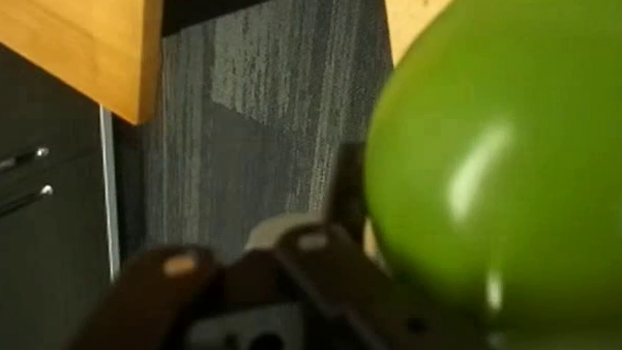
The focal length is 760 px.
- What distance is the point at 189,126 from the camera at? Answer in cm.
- 162.8 cm
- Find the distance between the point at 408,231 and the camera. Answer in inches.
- 4.6 in
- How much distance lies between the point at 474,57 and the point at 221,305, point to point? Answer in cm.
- 5.2 cm
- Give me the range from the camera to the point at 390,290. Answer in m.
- 0.097 m
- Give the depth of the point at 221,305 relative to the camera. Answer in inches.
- 4.3 in
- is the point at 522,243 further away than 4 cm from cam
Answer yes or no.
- yes
